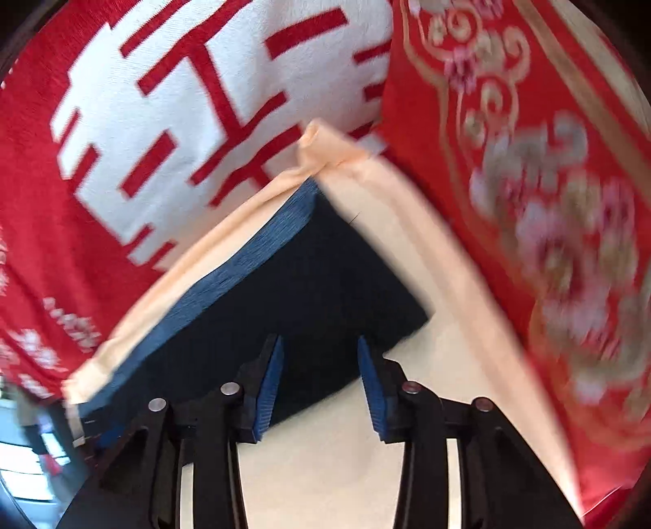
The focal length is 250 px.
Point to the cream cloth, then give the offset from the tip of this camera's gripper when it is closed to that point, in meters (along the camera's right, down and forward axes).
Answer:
[325,468], offset (0.002, 0.103, 0.015)

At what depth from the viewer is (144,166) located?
7.02 inches

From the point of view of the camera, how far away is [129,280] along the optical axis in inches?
10.52

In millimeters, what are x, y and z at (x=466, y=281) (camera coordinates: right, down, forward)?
(96, 2, 147)

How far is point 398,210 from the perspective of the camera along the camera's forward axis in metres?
0.191

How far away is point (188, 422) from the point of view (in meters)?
0.064

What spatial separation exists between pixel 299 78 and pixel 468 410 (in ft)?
0.832

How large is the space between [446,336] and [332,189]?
167 mm

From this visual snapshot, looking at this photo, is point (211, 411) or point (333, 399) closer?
point (211, 411)

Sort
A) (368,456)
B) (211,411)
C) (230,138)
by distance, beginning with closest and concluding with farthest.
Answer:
(211,411) → (368,456) → (230,138)

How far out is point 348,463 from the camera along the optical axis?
0.463 ft

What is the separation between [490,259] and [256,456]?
0.231 meters

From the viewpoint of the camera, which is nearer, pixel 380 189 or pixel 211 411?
pixel 211 411

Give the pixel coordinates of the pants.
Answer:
[309,285]

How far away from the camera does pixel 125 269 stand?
0.252 metres

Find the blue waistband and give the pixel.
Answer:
(244, 259)

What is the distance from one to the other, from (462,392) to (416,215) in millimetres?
131

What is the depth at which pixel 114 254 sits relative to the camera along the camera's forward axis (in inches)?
9.02

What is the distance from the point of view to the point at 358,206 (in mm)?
215

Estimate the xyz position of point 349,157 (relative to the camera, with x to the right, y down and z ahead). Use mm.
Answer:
(29, -121, 234)
